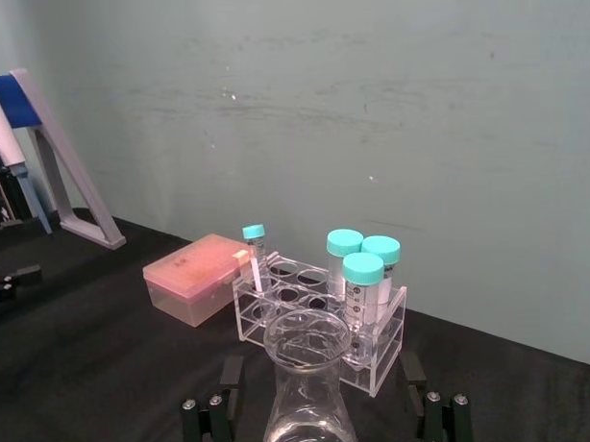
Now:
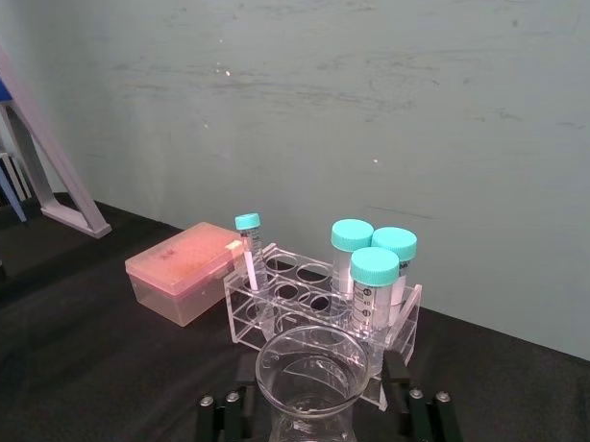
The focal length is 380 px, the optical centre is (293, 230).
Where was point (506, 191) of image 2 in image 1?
[491, 205]
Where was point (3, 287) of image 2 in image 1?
[30, 293]
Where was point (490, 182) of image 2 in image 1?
[476, 197]
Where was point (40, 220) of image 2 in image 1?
[60, 233]
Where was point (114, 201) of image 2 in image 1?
[125, 215]
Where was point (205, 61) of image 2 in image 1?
[212, 86]
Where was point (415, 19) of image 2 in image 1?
[404, 51]
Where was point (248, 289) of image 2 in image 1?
[254, 291]
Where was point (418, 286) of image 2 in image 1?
[403, 288]
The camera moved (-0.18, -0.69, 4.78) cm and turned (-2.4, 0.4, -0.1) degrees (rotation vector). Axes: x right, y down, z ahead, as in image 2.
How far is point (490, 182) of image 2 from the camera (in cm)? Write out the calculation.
Same point in image 1: (476, 197)
Lens distortion: small
Corrected for the turn = (476, 197) rotated by (2.4, -0.4, 0.1) degrees = (474, 181)
Parallax in x = 474 - 490 = -16 px
Pixels from centre = 474 - 293 = 181 px
Depth = (focal length * move right - pixels from centre * move ahead) / parallax = (380 * (-0.18) - 181 * 4.78) / (-16) = (-68.4 - 865.18) / (-16) = -933.58 / (-16) = 58.3 cm
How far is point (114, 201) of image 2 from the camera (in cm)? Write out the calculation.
Same point in image 1: (125, 215)
Lens distortion: small
Corrected for the turn = (125, 215) rotated by (2.4, -0.4, 0.1) degrees = (121, 199)
Parallax in x = 121 - 114 = 7 px, too small to triangulate
Depth ~ 123.1 cm
